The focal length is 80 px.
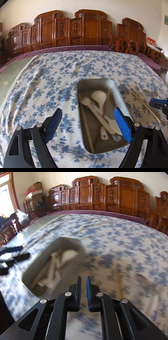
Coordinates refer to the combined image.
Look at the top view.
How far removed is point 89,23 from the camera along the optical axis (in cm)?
99.4

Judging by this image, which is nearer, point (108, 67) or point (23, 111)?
point (23, 111)

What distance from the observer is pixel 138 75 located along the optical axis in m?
0.386

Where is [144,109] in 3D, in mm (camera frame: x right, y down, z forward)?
(224, 93, 223)

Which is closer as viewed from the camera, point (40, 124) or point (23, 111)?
point (40, 124)

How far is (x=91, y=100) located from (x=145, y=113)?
20.8 cm

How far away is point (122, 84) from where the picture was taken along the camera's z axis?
32.0 cm

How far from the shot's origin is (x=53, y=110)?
0.226 meters

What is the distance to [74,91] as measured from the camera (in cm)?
28.9

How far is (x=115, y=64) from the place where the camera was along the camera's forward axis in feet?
1.493

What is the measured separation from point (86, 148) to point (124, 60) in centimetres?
59.0

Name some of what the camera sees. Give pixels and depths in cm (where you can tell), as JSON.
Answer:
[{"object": "grey metal tray", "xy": [118, 93], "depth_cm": 21.7}, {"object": "white spoon", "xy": [99, 96], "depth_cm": 24.5}, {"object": "bare glass-topped strip", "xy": [4, 80]}, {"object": "loose chopstick", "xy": [146, 105], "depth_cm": 23.5}]

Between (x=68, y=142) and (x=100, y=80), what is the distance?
0.694 feet

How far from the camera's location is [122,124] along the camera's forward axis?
7.8 cm

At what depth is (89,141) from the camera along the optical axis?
0.521ft

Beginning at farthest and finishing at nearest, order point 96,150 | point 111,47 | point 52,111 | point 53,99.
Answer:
1. point 111,47
2. point 53,99
3. point 52,111
4. point 96,150

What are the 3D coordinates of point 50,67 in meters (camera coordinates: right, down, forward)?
(-0.195, -0.099, 0.422)

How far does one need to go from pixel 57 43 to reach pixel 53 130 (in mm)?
1313
